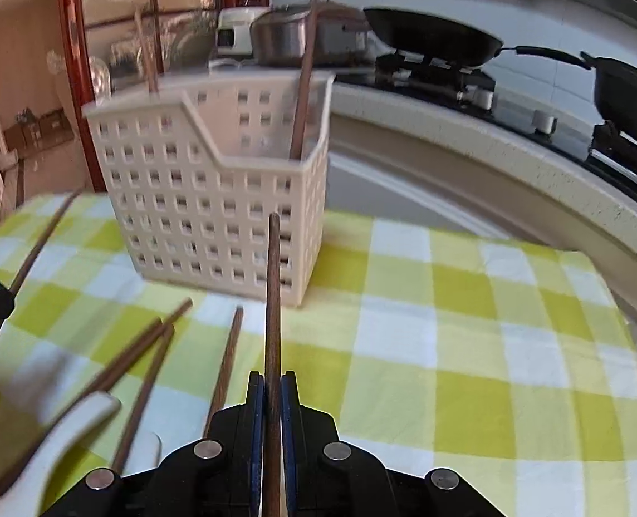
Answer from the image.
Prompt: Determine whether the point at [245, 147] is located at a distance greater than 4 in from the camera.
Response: Yep.

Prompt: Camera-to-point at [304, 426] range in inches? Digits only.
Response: 3.4

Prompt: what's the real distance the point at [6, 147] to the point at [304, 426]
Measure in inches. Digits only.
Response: 220.3

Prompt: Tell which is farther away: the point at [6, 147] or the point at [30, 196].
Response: point at [6, 147]

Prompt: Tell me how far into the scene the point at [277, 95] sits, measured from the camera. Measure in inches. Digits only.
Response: 8.9

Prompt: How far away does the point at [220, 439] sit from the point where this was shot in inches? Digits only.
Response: 3.1

